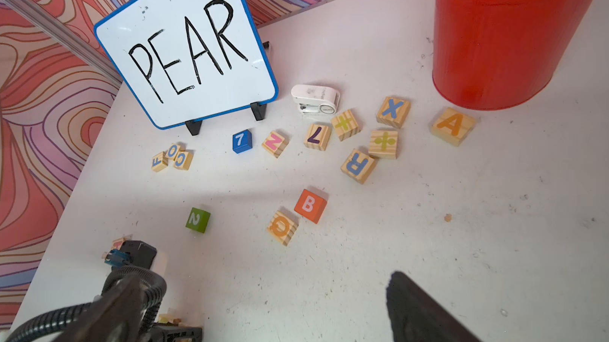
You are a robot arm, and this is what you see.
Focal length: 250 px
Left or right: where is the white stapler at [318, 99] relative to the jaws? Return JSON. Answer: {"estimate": "right"}
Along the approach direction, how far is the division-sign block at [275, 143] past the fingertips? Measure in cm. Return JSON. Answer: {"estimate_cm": 28.8}
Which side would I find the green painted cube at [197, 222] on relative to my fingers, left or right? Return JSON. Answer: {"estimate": "left"}
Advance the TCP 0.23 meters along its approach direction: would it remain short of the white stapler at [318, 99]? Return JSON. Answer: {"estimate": true}
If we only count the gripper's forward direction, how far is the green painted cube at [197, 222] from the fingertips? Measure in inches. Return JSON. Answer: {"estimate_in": 9.4}
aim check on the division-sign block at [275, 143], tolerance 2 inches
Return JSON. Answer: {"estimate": false}
